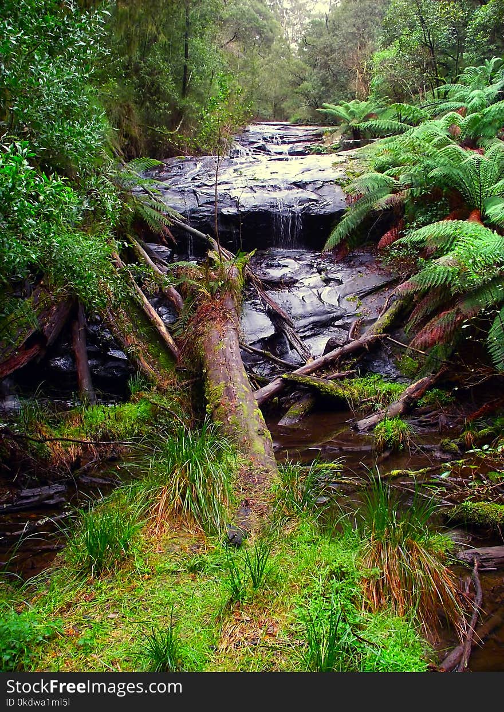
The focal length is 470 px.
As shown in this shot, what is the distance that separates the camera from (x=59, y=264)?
4.07m

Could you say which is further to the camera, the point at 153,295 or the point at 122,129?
the point at 122,129

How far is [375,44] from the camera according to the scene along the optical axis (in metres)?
17.7

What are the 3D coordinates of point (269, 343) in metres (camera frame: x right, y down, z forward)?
(0.29, -0.20, 7.87)

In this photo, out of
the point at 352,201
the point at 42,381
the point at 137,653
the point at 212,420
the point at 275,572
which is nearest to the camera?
the point at 137,653

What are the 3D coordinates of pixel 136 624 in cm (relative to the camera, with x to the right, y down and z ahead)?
(-58, 135, 235)

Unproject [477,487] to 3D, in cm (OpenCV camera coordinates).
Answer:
(174, 102, 361)

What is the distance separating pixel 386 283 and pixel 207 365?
501 centimetres

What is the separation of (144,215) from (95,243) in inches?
135

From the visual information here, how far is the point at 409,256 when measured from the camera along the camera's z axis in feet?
28.1

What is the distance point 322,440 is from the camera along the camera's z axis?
215 inches

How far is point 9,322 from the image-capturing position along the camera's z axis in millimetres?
4629

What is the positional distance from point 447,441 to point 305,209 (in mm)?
7214

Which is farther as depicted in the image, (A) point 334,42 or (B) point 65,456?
(A) point 334,42

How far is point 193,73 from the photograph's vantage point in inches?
500

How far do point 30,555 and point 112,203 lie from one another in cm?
353

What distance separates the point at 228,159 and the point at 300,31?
89.0ft

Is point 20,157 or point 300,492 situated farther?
point 300,492

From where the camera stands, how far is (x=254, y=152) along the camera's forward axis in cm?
1530

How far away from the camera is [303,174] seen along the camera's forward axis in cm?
1212

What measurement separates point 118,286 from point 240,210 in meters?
5.98

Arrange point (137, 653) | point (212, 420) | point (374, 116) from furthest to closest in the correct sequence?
point (374, 116) → point (212, 420) → point (137, 653)

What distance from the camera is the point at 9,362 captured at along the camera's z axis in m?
5.51
